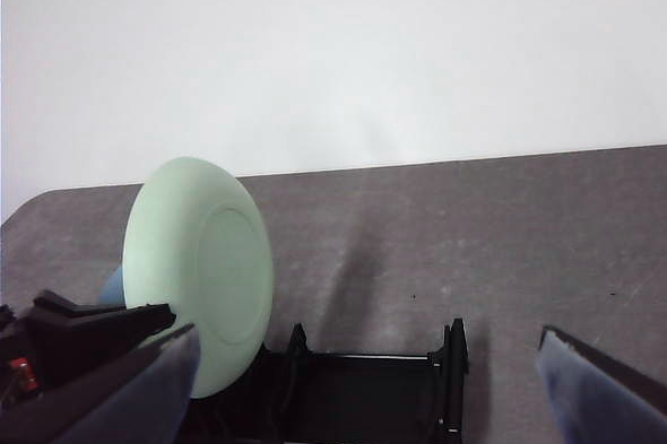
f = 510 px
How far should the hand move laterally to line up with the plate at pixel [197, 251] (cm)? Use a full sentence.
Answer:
The left/right gap between the gripper fingers and the plate at pixel [197, 251] measures 13.3 centimeters left.
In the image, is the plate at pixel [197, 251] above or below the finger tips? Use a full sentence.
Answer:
The plate at pixel [197, 251] appears above the finger tips in the image.
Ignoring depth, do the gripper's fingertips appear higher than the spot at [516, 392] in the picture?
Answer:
Yes.
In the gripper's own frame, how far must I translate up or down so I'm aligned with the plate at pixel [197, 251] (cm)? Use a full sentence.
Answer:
The TCP, moving up or down in the gripper's frame to center on the plate at pixel [197, 251], needs to go 7.9 centimeters down.
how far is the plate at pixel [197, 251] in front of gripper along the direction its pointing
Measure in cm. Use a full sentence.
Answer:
Depth-wise, along the approach, the plate at pixel [197, 251] lies in front of the fingers by 24.9 centimeters.
